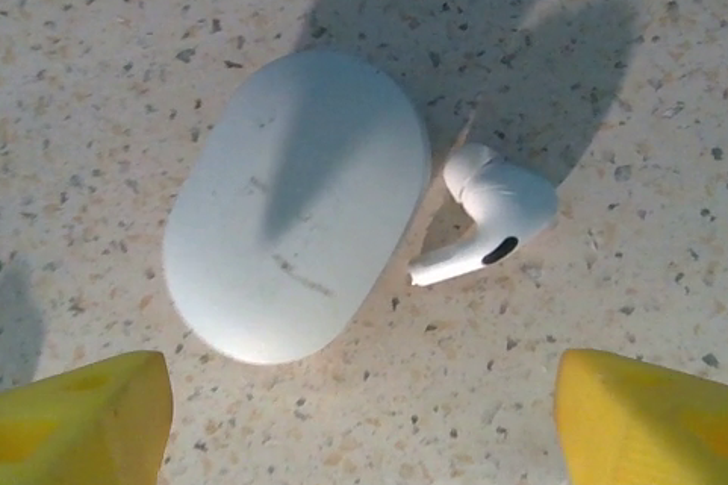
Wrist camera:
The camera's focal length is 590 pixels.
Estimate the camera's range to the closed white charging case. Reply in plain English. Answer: In camera coordinates, the closed white charging case has a depth of 105 mm.
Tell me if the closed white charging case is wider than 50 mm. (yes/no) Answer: No.
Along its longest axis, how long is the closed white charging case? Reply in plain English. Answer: End to end, the closed white charging case spans about 60 mm.
